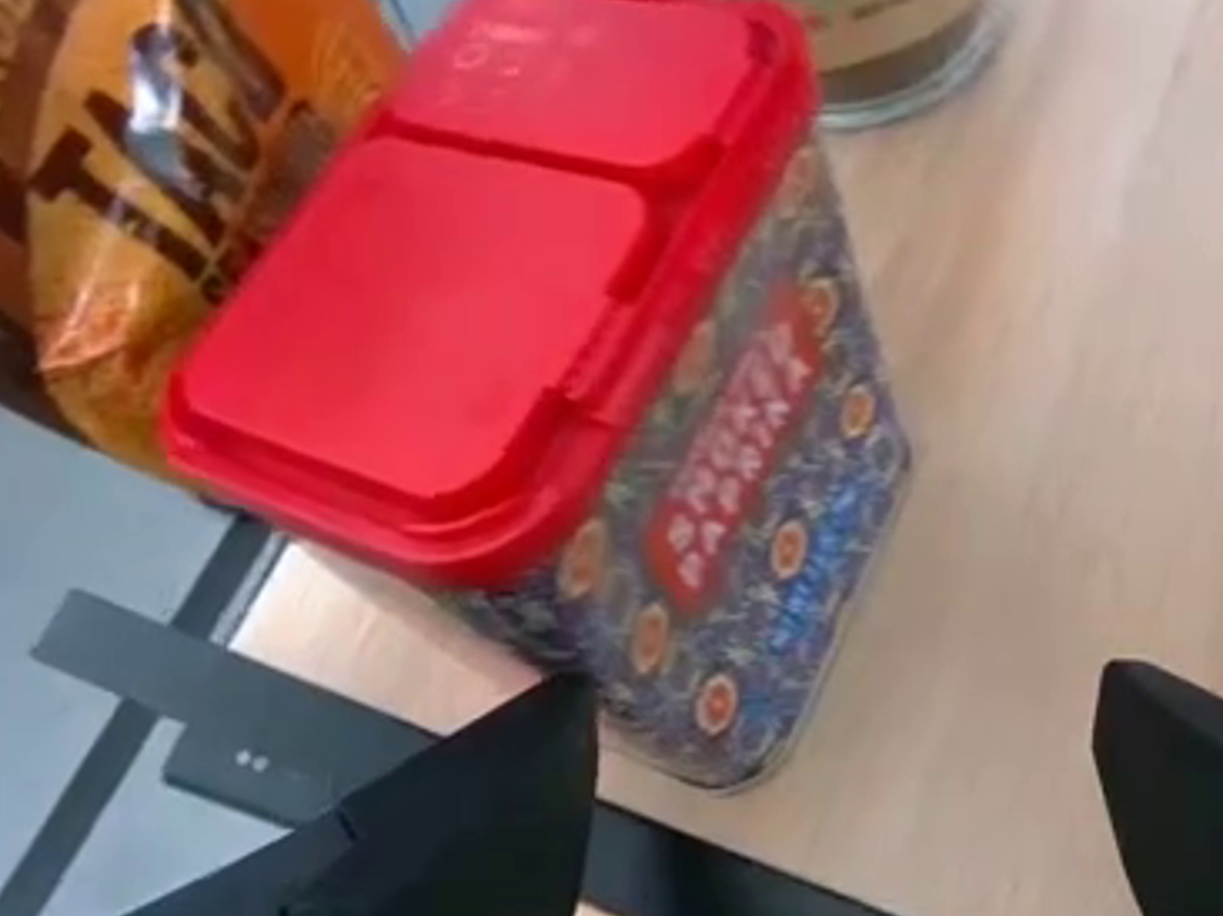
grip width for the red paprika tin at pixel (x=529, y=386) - 61 millimeters
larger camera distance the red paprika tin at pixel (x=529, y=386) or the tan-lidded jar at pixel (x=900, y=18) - The tan-lidded jar
